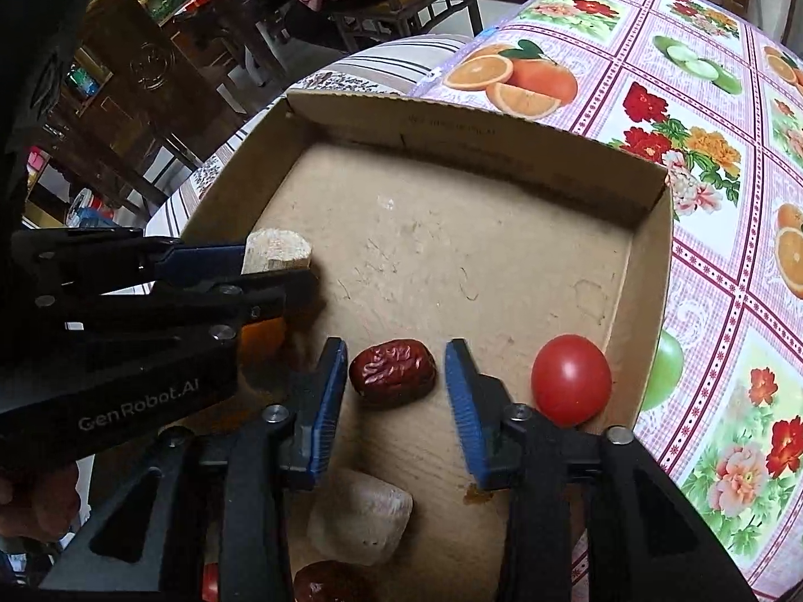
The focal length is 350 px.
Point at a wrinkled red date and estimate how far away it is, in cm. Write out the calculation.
Location: (393, 372)
Edges: (353, 386), (433, 360)
Span in pixels = √((433 - 353)² + (386 - 360)²) = 84 px
True span ≈ 3.1 cm
Distance = focal length · true span / span in pixels = 350 · 3.1 / 84 = 12.9 cm
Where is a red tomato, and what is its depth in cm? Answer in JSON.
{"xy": [572, 375], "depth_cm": 9.9}
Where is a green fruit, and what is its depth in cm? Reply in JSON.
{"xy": [665, 375], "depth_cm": 10.7}
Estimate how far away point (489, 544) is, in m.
0.099
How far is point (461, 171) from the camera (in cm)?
16.9
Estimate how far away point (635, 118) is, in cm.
15.9
